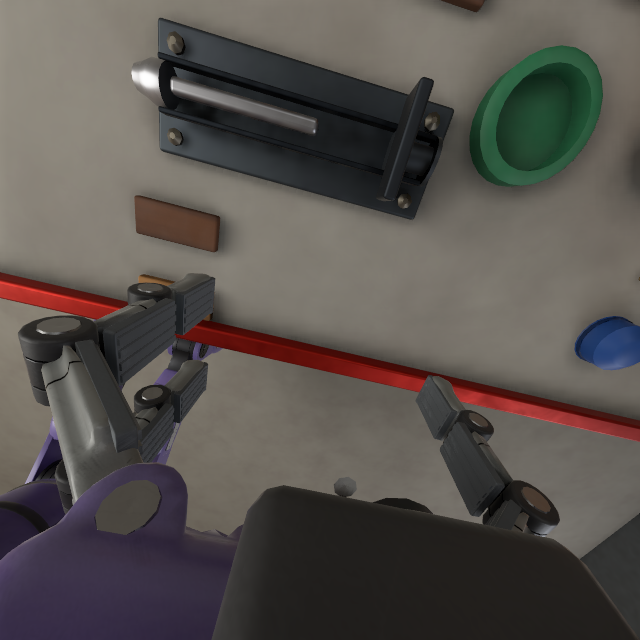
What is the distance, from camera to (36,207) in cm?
32.3

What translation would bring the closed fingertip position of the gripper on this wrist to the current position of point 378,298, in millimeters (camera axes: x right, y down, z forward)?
(82, -56, 205)

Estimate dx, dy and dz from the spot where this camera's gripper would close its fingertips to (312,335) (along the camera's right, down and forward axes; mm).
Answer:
(-11, -2, 233)

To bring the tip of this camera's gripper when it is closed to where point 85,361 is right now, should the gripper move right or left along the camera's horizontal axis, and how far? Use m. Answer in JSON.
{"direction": "left", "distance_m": 0.055}

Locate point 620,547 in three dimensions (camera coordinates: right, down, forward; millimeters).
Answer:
(2117, 1603, 1802)

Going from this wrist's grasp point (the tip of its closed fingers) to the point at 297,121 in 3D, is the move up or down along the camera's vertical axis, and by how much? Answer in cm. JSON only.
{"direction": "up", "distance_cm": 21.2}

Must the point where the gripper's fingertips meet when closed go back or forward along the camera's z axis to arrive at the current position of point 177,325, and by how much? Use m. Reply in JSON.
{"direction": "back", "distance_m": 0.041}

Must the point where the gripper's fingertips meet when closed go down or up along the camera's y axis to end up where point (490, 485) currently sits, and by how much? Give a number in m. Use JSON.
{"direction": "down", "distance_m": 0.035}

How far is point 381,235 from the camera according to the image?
323mm

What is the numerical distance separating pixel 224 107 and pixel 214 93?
0.040 ft

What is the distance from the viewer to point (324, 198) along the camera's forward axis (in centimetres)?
30.8

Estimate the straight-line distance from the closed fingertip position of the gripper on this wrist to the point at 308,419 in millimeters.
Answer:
1456

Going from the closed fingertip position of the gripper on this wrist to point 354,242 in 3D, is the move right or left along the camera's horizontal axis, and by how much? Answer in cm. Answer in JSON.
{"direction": "right", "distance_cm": 4.5}

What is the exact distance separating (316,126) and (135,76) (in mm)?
168

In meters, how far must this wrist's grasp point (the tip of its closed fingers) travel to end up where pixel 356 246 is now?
0.220

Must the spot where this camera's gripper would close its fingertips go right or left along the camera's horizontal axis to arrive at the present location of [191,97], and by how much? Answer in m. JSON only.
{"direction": "left", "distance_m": 0.118}

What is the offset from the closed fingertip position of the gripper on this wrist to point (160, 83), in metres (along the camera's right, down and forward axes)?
(-0.143, -0.239, 0.079)

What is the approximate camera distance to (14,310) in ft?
4.144

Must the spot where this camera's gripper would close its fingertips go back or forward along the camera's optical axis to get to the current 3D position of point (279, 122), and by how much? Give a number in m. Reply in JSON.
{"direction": "forward", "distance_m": 0.090}
